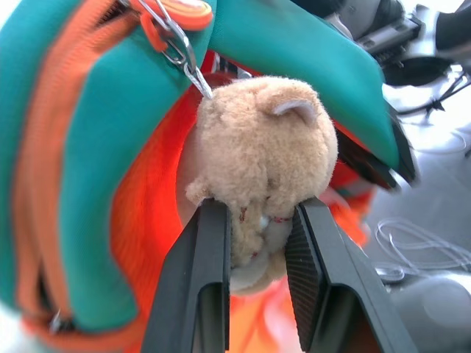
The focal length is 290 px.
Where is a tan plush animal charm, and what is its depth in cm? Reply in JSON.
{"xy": [266, 159], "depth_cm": 7.9}
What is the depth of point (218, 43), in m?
0.109
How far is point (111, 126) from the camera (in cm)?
8.1
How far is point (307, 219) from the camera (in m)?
0.075
